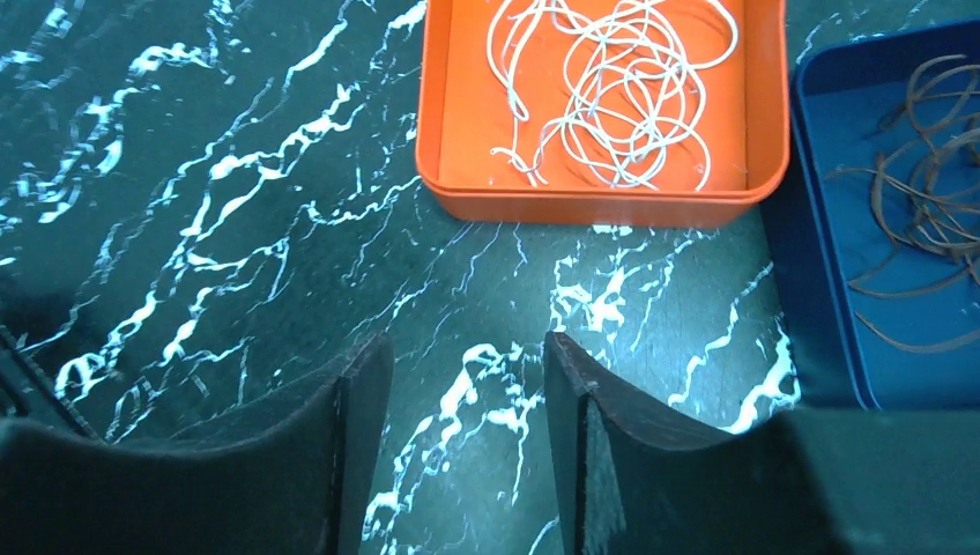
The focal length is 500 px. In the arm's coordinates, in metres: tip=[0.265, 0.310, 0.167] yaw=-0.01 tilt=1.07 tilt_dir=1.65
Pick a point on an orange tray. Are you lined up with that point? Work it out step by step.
Orange tray: at (484, 191)
Spot straight below the gripper: (513, 359)
Error right in the picture ≈ -0.007 m
Error up in the picture ≈ 0.082 m
Picture right, in the arm's axes = (cos(yaw), sin(yaw)) = (cos(-0.01), sin(-0.01)) = (1.000, -0.010)
Picture up, in the arm's axes = (-sin(yaw), cos(yaw)) = (0.010, 1.000)
Move = error right · picture right + error up · picture up = -0.007 · (1.000, -0.010) + 0.082 · (0.010, 1.000) = (-0.006, 0.082) m
New position = tip + move = (0.265, 0.310) + (-0.006, 0.082) = (0.259, 0.392) m
Distance to move = √((-0.006)² + 0.082²) = 0.082 m
Lined up (within 0.02 m)? 0.082 ≥ 0.02, so no
